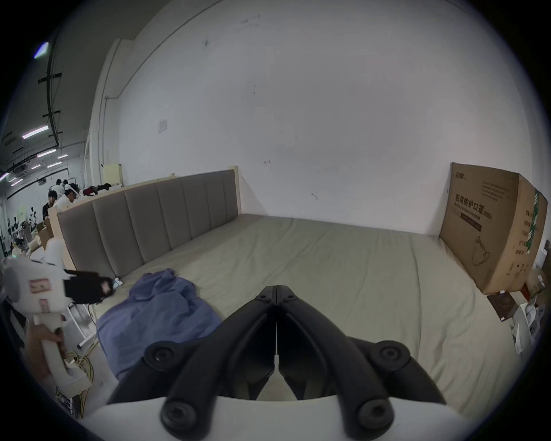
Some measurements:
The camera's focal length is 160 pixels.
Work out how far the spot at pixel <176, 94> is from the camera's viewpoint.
47.3 inches
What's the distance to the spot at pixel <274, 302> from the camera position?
3.4 inches
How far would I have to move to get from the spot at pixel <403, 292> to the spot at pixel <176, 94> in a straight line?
91.8 inches
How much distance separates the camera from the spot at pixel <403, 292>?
15.6 inches
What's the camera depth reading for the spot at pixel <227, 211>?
44.1 inches
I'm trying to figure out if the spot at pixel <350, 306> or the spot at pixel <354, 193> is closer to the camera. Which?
the spot at pixel <350, 306>
